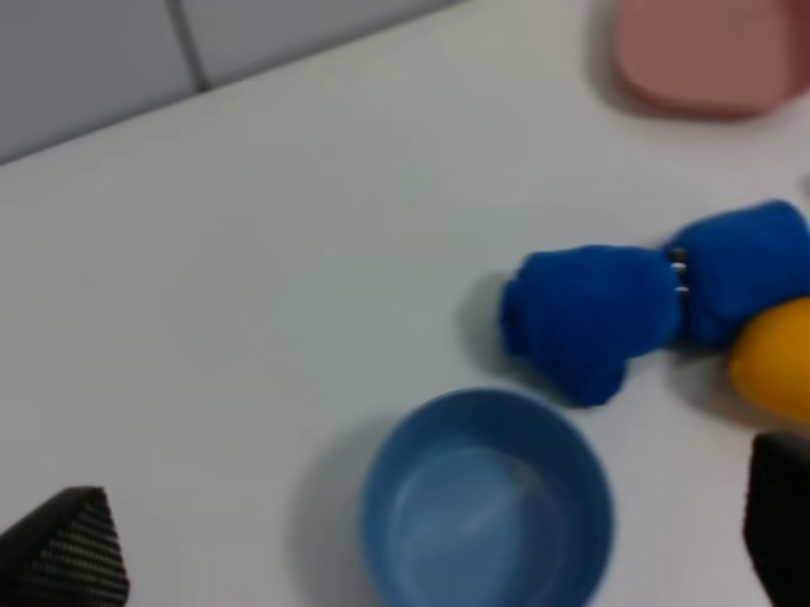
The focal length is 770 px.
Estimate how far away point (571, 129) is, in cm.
52.3
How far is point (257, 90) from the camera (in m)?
0.535
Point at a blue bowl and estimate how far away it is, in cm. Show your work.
Location: (487, 511)
Edge pixels: (362, 498), (609, 498)
Size in the image = 609 − 362 = 247 px
Real size ≈ 11.2 cm
Depth = focal length × real size ÷ size in the image = 770 × 11.2 ÷ 247 = 34.9 cm
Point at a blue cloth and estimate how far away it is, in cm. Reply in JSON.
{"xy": [589, 309], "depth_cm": 38.3}
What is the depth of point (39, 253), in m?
0.472
